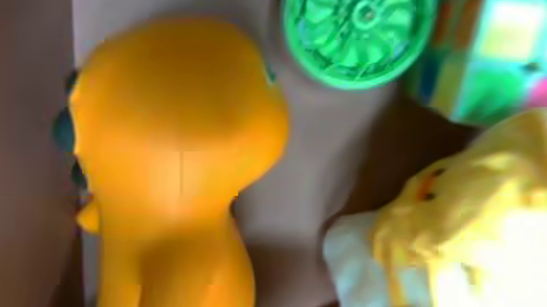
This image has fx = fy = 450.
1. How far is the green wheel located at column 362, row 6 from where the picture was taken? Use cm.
15.1 centimetres, roughly.
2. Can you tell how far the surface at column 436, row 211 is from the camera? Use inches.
That's 4.9 inches.
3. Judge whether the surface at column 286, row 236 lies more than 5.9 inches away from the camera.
Yes.
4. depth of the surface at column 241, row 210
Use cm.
The surface at column 241, row 210 sits about 19.9 centimetres away.
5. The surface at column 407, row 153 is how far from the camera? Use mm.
About 189 millimetres.
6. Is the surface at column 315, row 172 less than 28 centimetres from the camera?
Yes.
